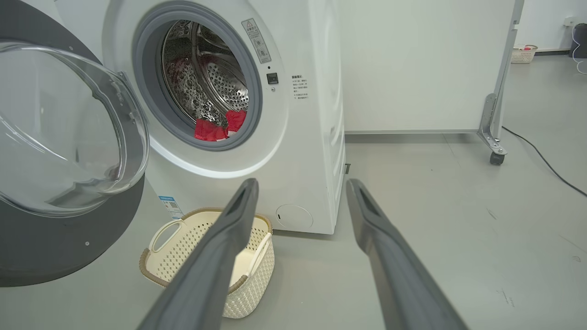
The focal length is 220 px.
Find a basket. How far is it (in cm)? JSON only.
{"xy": [162, 260], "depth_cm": 55.4}
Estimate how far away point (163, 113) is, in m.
0.597
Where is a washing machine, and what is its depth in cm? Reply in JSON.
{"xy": [208, 110], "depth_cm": 65.7}
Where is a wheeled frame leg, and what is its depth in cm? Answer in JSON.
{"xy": [498, 155], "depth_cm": 79.5}
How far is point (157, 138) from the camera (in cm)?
63.0
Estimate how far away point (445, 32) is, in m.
0.764
